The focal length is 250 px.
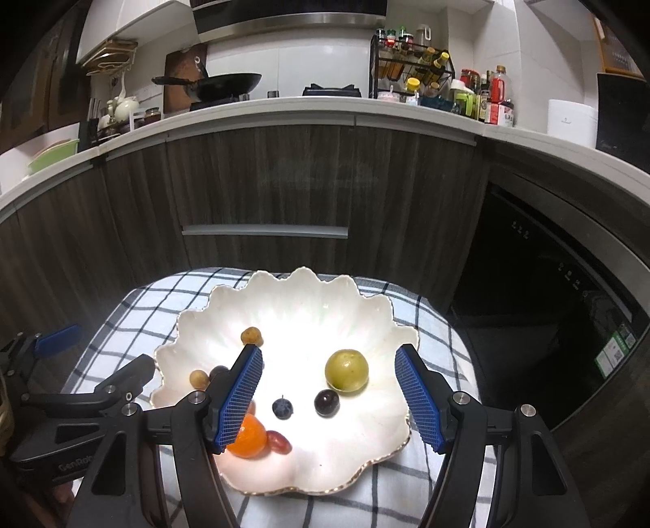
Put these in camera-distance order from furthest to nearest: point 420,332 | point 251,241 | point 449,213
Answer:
point 251,241 → point 449,213 → point 420,332

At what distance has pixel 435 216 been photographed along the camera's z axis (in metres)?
0.709

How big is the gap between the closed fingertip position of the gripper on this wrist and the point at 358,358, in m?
0.133

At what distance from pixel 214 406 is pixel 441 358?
300 millimetres

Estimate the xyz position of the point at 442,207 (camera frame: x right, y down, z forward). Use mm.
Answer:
(349, -222, 688)

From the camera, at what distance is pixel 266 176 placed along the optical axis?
2.192 feet

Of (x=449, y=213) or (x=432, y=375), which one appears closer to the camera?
(x=432, y=375)

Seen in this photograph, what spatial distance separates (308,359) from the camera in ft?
0.985

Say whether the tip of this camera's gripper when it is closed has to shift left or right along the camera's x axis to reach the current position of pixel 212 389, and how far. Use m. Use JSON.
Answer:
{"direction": "left", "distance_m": 0.044}

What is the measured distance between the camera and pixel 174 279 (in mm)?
430

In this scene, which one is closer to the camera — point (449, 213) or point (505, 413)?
point (505, 413)

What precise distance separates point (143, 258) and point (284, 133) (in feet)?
2.577

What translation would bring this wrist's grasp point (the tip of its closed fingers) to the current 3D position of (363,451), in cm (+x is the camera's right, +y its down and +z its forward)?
(3.0, 11.4, 5.3)

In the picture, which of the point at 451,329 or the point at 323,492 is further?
the point at 451,329

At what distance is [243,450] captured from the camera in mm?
174

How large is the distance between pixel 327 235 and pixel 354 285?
0.466 metres

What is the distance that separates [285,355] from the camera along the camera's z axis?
30.5 centimetres

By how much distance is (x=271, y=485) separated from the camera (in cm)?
14.3

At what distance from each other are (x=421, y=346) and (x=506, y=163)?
539 millimetres

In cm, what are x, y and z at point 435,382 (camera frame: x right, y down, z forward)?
(4.2, 4.0, 8.5)

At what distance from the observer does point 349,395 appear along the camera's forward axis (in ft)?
0.845

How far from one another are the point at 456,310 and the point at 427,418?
2.804 feet

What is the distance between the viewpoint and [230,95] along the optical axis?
27.55 inches

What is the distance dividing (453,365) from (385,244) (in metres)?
0.543

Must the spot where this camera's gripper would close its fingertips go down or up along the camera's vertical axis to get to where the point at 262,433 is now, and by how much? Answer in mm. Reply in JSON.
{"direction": "down", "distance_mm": 101}

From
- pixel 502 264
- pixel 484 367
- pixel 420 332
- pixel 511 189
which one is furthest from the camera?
pixel 484 367

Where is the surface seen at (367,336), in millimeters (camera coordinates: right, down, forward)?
(49, 70, 303)
